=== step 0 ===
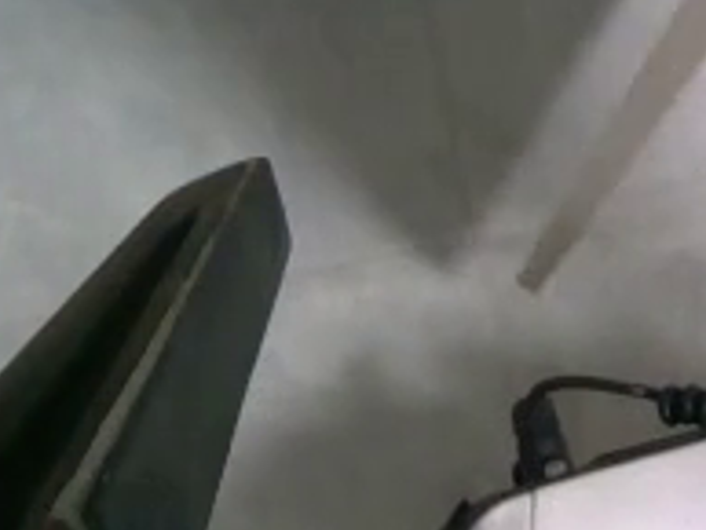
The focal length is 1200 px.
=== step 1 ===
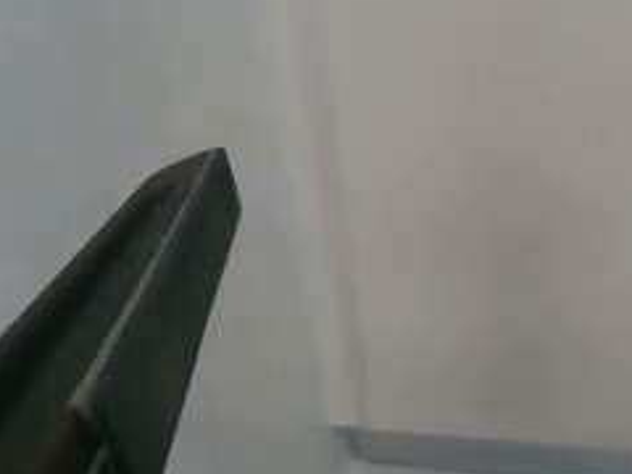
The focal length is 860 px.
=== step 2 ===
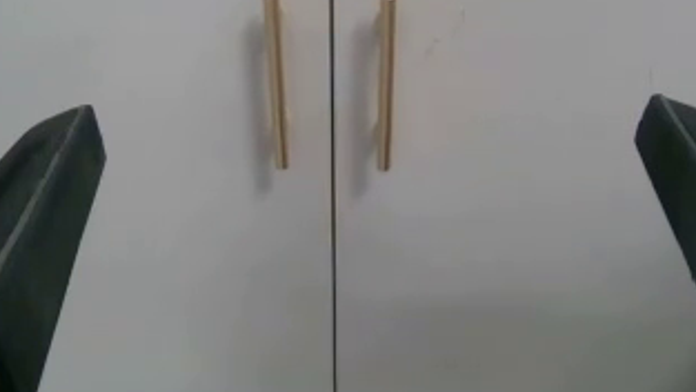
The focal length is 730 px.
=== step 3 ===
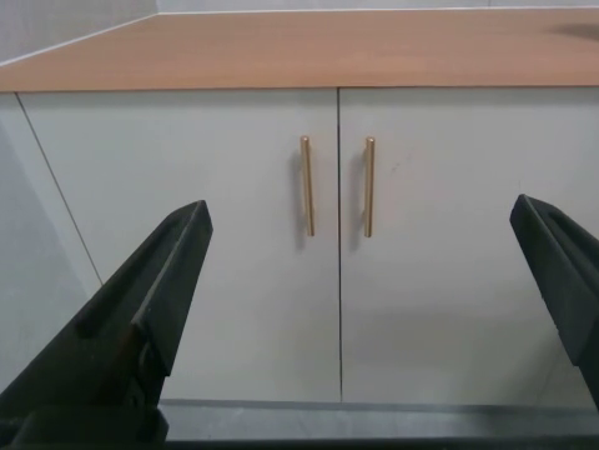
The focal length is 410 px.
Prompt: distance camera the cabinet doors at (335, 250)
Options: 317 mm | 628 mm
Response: 628 mm

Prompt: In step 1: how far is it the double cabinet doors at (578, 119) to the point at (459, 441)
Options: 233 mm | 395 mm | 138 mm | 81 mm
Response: 395 mm

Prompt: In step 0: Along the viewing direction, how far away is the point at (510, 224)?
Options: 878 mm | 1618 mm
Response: 878 mm

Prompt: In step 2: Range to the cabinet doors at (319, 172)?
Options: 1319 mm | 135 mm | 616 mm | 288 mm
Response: 616 mm

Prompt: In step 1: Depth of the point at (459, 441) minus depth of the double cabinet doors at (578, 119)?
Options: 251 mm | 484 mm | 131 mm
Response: 251 mm

